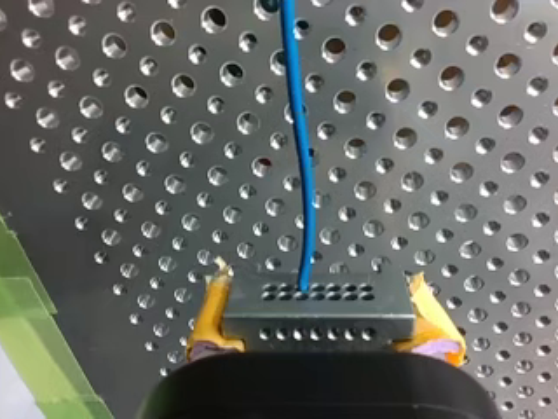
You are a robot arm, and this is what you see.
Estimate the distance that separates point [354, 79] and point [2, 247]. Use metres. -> That's roughly 0.19 metres.
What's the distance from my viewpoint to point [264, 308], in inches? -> About 5 inches.
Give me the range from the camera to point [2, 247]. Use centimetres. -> 26 centimetres from the camera.
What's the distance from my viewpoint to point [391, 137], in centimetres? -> That's 21 centimetres.
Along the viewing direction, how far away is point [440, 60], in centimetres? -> Roughly 19 centimetres from the viewpoint.
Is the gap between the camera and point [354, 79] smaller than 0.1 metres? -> Nope.
